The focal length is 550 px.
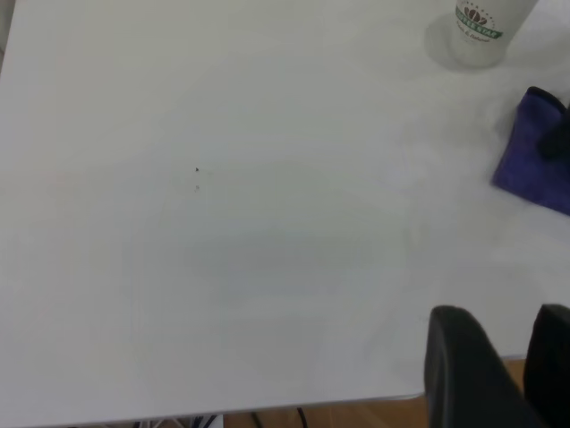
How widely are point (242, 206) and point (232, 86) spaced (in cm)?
14.8

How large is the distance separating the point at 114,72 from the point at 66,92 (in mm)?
55

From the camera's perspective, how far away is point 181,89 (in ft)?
1.960

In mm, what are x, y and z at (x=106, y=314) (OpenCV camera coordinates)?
(-157, 89, 485)

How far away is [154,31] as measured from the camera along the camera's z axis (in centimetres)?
63.7

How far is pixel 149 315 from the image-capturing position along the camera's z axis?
48.3cm

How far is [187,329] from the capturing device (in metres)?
0.476

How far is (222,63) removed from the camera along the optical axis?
24.17 inches

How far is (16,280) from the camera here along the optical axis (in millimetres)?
501

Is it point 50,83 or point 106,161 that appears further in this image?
point 50,83

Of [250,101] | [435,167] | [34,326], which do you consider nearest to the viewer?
[34,326]

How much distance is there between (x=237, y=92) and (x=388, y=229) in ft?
0.730

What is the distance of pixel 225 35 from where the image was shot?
632 mm

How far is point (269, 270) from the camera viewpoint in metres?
0.499

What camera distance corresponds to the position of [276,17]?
64.3 centimetres

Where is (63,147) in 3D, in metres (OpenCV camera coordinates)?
(-0.225, -0.068, 0.566)

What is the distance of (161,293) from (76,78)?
0.897 ft

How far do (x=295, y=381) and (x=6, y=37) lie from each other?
1.689 feet

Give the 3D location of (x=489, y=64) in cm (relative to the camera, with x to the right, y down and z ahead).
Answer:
(22.1, -16.1, 59.8)

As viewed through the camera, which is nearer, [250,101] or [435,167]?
[435,167]

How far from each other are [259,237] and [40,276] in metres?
0.201

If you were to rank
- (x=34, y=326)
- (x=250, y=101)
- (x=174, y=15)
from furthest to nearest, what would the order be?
(x=174, y=15) > (x=250, y=101) > (x=34, y=326)

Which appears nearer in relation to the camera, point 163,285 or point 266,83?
point 163,285
